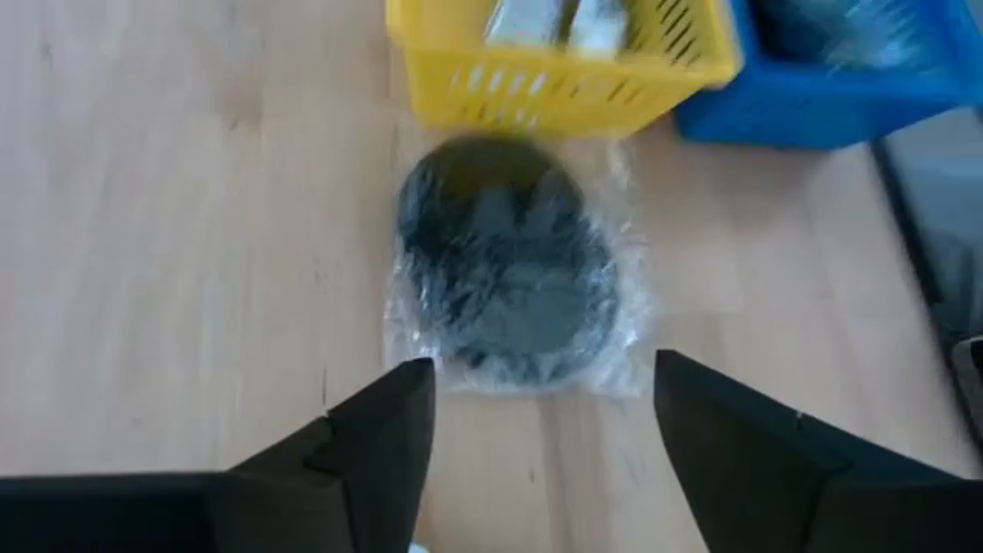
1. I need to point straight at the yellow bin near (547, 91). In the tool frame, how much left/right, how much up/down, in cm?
Move the gripper 0.7 centimeters to the right and 5.8 centimeters up.
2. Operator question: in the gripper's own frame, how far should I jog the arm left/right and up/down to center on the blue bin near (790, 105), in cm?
To center the blue bin near (790, 105) on the tool axis, the gripper moves 10.1 centimeters to the right and 5.4 centimeters up.
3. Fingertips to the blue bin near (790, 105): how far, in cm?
It's 15.4 centimeters.
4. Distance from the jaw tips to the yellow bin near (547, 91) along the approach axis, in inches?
Estimated 3.3 inches.
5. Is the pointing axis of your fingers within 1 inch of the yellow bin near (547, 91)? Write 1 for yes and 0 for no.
0
